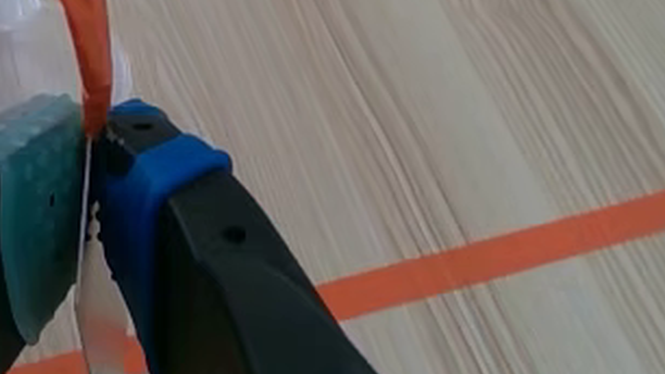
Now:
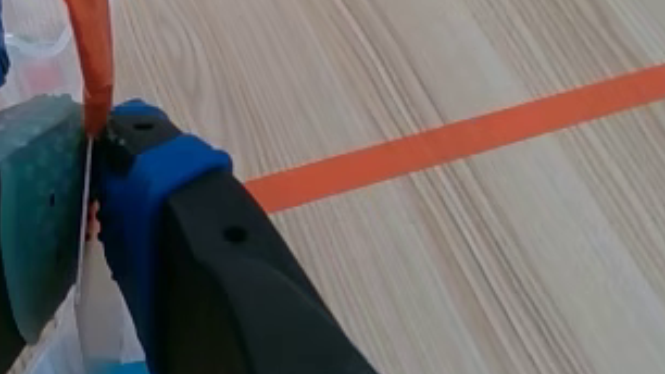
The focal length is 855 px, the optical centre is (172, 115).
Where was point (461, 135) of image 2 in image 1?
[484, 256]
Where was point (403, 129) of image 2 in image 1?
[421, 247]
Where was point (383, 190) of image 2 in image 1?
[398, 315]
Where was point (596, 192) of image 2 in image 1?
[626, 326]
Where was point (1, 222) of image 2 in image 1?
on the gripper
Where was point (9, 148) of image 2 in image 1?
on the gripper
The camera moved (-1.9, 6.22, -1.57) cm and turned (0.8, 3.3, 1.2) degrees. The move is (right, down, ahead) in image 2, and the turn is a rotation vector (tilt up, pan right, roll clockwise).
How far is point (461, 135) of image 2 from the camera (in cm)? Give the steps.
In image 1: (484, 256)
Lens distortion: small
Without the rotation = (484, 256) rotated by (-0.8, -3.3, -1.2) degrees = (433, 260)
Parallax in y = 260 - 135 = 125 px
Pixels from centre = 260 - 115 = 145 px
Depth = (focal length * move down - pixels from centre * move ahead) / parallax = (855 * 6.22 - 145 * (-1.57)) / 125 = (5318.1 - (-227.65)) / 125 = 5545.75 / 125 = 44.4 cm
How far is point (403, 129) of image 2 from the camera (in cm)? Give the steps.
In image 1: (421, 247)
Lens distortion: small
Without the rotation = (421, 247) rotated by (-0.8, -3.3, -1.2) degrees = (372, 253)
Parallax in y = 253 - 129 = 124 px
Pixels from centre = 253 - 115 = 138 px
Depth = (focal length * move down - pixels from centre * move ahead) / parallax = (855 * 6.22 - 138 * (-1.57)) / 124 = (5318.1 - (-216.66)) / 124 = 5534.76 / 124 = 44.6 cm
